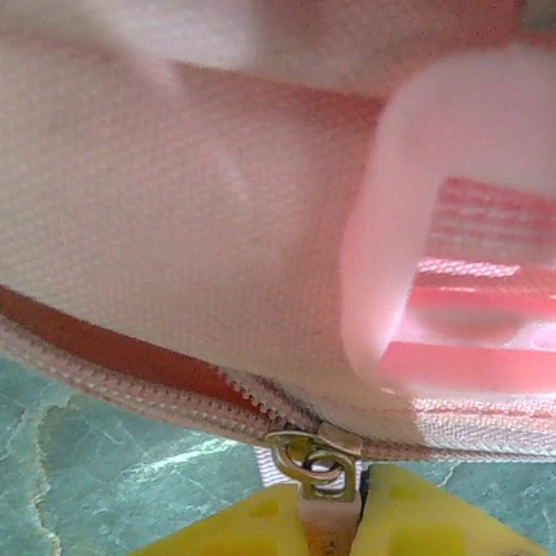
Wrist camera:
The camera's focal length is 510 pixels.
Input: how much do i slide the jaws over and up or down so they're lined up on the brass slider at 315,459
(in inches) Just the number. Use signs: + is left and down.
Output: 0.1, -0.6
